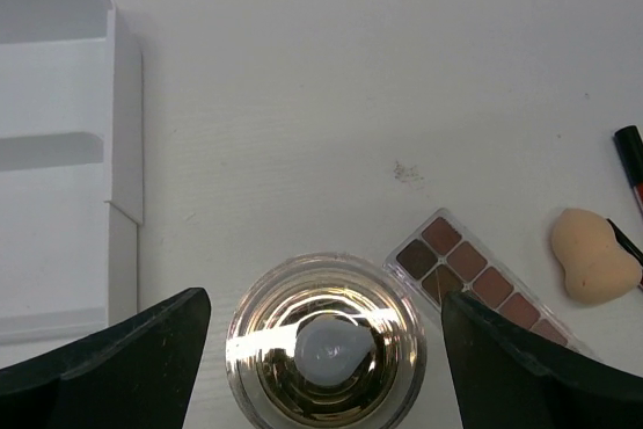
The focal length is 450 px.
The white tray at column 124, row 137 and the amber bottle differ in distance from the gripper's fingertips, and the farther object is the white tray.
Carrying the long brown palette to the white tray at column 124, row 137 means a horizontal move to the left in the frame.
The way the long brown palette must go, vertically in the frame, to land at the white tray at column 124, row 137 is up.
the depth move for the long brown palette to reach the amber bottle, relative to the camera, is closer
